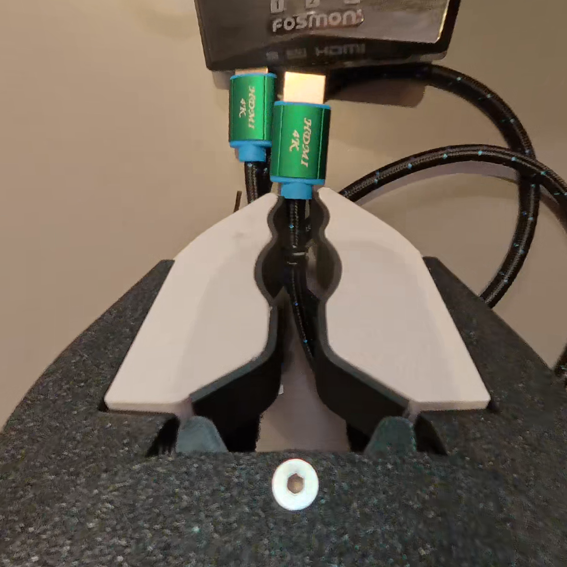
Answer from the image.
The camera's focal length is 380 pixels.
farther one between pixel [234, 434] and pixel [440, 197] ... pixel [234, 434]
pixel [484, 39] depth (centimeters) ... 14.3
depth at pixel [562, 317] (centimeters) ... 16.7
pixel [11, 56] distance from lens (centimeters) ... 15.3
